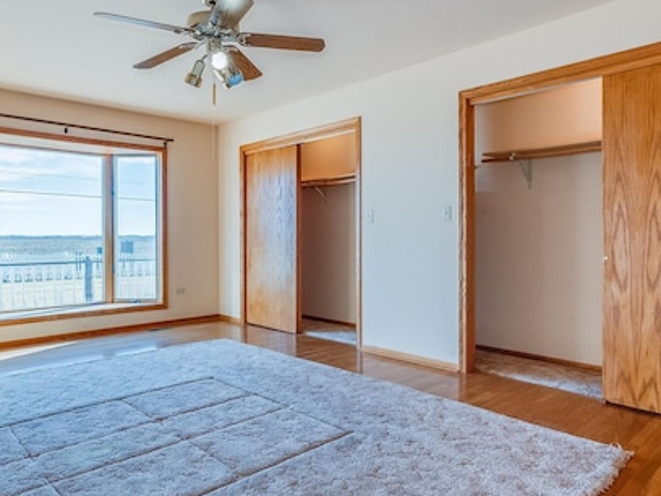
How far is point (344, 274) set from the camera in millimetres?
6084

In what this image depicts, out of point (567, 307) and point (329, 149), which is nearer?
point (567, 307)

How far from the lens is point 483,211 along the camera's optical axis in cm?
480

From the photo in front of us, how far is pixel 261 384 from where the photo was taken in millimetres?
3482

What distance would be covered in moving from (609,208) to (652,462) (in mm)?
1565

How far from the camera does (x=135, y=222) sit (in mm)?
6125

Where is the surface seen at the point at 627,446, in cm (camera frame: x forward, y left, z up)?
(255, -154, -103)

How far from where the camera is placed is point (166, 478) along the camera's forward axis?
2115 millimetres

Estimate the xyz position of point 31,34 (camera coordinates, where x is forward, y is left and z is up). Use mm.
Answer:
(3498, 2203, 1570)

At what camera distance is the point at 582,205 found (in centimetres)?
412

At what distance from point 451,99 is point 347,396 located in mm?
2490

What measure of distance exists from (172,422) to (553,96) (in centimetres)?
400

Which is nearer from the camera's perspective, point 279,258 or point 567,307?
point 567,307

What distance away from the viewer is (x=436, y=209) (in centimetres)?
408

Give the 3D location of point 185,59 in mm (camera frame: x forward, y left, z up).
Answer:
(3944, 1199, 1559)

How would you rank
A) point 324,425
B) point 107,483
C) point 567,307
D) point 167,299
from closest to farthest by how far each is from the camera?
point 107,483 → point 324,425 → point 567,307 → point 167,299

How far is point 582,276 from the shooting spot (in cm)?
412

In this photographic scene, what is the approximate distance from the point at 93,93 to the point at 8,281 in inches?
90.9

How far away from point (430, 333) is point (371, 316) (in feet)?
2.16

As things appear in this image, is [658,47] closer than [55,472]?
No

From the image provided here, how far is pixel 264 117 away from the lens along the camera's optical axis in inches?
230

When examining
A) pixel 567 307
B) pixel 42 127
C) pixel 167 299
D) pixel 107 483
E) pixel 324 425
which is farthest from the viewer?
pixel 167 299

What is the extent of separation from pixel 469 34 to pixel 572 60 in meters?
0.75
